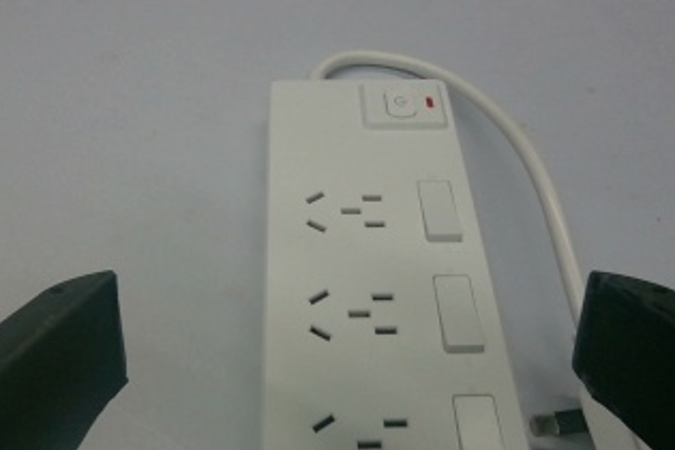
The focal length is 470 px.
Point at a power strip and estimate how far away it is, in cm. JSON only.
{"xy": [393, 425], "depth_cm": 15.0}
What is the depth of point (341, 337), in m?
0.164
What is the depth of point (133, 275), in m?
0.201
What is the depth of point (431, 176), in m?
0.196
